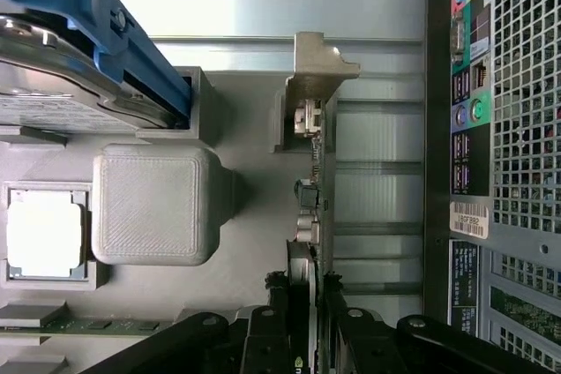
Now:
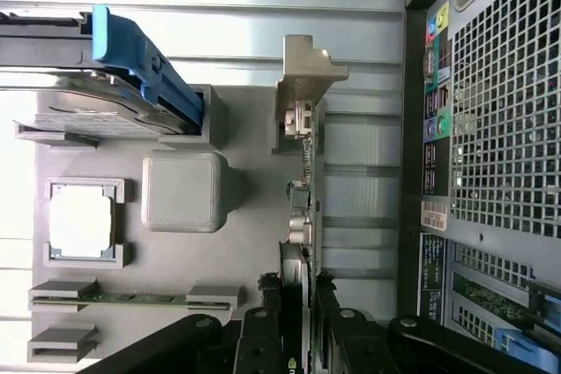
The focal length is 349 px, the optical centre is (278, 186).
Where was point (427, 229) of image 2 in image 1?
[457, 235]
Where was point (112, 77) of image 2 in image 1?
[44, 32]
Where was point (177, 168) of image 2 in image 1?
[145, 167]
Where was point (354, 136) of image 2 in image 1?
[368, 127]
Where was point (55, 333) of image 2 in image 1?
[14, 368]
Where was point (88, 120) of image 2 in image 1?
[39, 107]
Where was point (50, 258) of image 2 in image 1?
[8, 278]
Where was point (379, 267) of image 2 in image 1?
[400, 280]
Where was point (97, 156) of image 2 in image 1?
[66, 156]
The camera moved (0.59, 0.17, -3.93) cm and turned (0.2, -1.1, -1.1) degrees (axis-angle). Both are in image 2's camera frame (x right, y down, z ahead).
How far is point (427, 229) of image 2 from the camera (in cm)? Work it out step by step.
Same point in image 1: (457, 235)
Lens distortion: small
Without the rotation = (457, 235) rotated by (-0.2, 1.1, 1.1) degrees = (465, 240)
Shift in x = 465 - 427 = 38 px
Pixels from centre = 465 - 278 = 187 px
Depth = (focal length × move right - pixels from centre × move ahead) / shift = (349 × 0.59 - 187 × (-3.93)) / 38 = (205.91 - (-734.91)) / 38 = 940.82 / 38 = 24.8 cm
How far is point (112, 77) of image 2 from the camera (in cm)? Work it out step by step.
Same point in image 1: (44, 32)
Lens distortion: small
Without the rotation = (44, 32) rotated by (-0.2, 1.1, 1.1) degrees = (57, 31)
Shift in x = 57 - 112 = -55 px
Pixels from centre = 57 - 278 = -221 px
Depth = (focal length × move right - pixels from centre × move ahead) / shift = (349 × 0.59 - (-221) × (-3.93)) / (-55) = (205.91 - 868.53) / (-55) = -662.62 / (-55) = 12.0 cm
